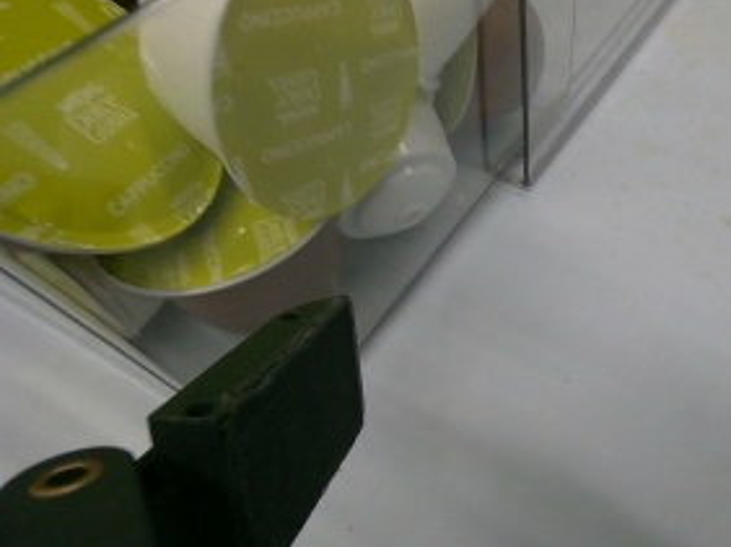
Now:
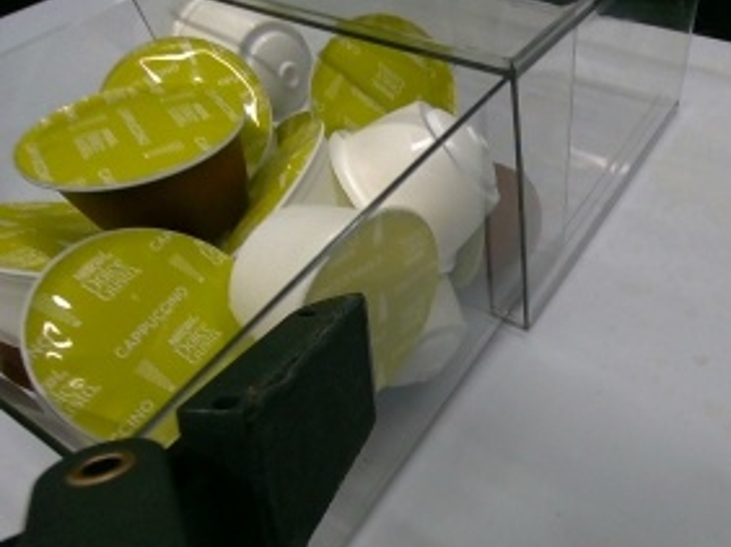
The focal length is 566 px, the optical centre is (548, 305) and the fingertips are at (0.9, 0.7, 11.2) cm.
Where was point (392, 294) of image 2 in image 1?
[357, 70]
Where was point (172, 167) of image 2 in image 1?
out of view
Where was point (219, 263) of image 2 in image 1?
[115, 15]
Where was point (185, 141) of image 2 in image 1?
out of view
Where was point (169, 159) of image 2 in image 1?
out of view
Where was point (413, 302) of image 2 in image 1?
[386, 98]
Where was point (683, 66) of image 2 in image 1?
out of view
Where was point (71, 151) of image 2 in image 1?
out of view
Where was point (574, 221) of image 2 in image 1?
[580, 77]
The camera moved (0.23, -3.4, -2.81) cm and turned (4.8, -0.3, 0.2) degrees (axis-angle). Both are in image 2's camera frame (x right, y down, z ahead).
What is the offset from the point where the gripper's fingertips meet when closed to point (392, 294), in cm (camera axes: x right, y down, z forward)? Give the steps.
Match in image 1: (357, 70)
Lens distortion: small
Corrected for the turn = (357, 70) rotated by (-4.8, 0.3, -0.2) degrees = (365, 125)
Disparity in y = 125 - 294 = -169 px
Pixels from centre = 125 - 305 = -180 px
Depth = (focal length · move down - pixels from centre · move ahead) / disparity = (566 · (-3.4) - (-180) · (-2.81)) / (-169) = (-1924.4 - 505.8) / (-169) = -2430.2 / (-169) = 14.4 cm
Right of the camera = (x - centre x) · depth / focal length = (392 - 548) · 14.4 / 566 = -4.0 cm
Down from the camera = (y - centre y) · depth / focal length = (294 - 305) · 14.4 / 566 = -0.3 cm
From the fingertips = (right, down, depth) - fingertips = (-4.0, -0.3, 14.4) - (0.9, 0.7, 11.2) = (-4.9, -1.0, 3.2) cm
Between the fingers? no
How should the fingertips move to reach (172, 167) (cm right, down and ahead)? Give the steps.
Match in image 1: out of view, so can't triangulate
Depth ≈ 13.3 cm
Right of the camera = (x - centre x) · depth / focal length = (172 - 548) · 13.3 / 566 = -8.8 cm
Down from the camera = (y - centre y) · depth / focal length = (167 - 305) · 13.3 / 566 = -3.2 cm
From the fingertips = (right, down, depth) - fingertips = (-8.8, -3.2, 13.3) - (0.9, 0.7, 11.2) = (-9.7, -3.9, 2.1) cm
Between the fingers? no
